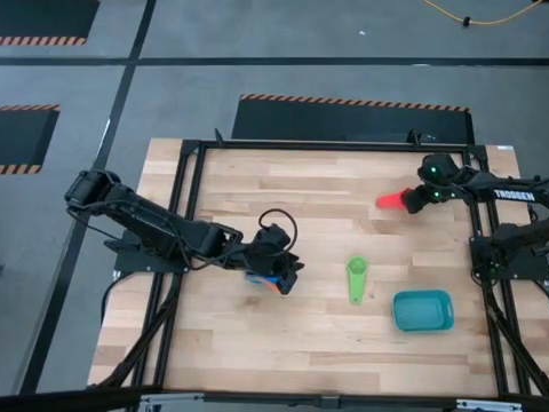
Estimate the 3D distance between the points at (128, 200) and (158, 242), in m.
0.242
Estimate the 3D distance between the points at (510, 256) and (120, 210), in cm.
91.7
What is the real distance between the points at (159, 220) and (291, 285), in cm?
29.8
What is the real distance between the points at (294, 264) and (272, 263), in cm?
5.8
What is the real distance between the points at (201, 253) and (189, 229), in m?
0.054
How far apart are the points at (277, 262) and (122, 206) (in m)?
0.336
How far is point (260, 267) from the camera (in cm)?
71.5
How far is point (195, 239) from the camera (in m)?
0.718
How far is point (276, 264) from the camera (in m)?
0.830
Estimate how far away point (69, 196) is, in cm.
67.9
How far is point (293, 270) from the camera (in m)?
0.797
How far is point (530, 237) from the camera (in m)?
0.835
